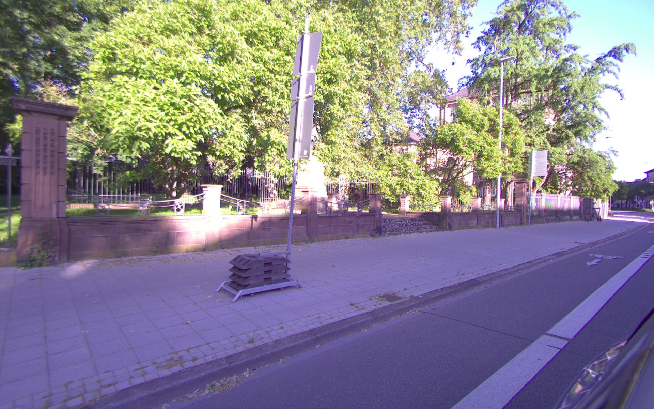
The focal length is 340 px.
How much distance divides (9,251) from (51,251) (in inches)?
22.0

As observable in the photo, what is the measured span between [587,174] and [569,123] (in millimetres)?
15949

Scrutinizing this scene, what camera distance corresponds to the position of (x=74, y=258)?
20.3ft

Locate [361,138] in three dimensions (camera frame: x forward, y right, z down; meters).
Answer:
(38.26, 4.41, -6.72)

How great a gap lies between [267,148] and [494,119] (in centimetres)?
1600

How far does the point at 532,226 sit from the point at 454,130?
22.7 ft

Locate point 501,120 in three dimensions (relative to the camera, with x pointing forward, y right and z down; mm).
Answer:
(17509, 9284, -4010)

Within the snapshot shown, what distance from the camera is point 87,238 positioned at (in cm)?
634

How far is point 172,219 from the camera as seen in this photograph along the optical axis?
7.30 meters

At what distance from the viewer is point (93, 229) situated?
640 centimetres

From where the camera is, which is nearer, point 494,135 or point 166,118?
point 166,118

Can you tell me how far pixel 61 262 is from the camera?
5.99 meters

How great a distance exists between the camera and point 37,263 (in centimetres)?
575

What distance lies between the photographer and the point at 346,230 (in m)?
10.8

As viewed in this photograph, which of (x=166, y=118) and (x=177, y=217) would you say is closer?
(x=166, y=118)

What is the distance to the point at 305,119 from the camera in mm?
5226

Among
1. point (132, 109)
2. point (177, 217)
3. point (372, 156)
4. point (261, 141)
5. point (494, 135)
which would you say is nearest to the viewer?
point (132, 109)

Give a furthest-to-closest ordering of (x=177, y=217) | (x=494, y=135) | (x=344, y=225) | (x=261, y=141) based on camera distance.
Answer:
(x=494, y=135) > (x=344, y=225) > (x=261, y=141) > (x=177, y=217)

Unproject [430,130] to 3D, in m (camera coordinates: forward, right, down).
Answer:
(20.60, 6.57, -4.10)

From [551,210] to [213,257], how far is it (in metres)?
25.7

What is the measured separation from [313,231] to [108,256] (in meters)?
5.09

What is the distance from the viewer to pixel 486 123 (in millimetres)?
17981

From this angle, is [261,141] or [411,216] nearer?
[261,141]
